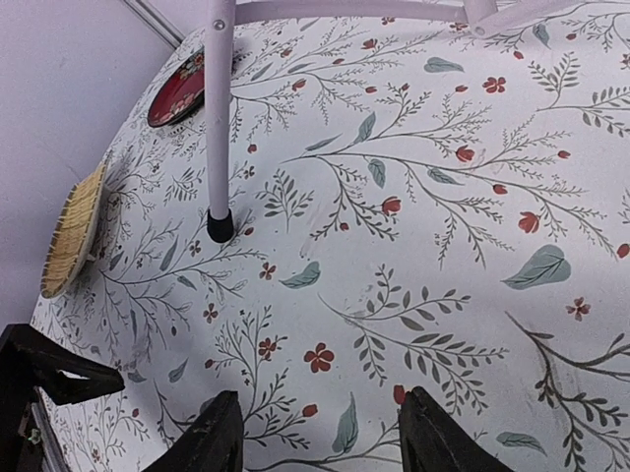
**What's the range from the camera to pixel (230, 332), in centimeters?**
About 20.9 cm.

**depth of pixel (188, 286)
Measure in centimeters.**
About 24.7 cm.

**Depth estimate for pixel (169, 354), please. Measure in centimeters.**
About 23.0 cm.

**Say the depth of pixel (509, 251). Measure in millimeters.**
About 144 mm.

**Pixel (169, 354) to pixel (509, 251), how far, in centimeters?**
About 23.8 cm.

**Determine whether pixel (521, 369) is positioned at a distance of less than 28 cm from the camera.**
Yes.

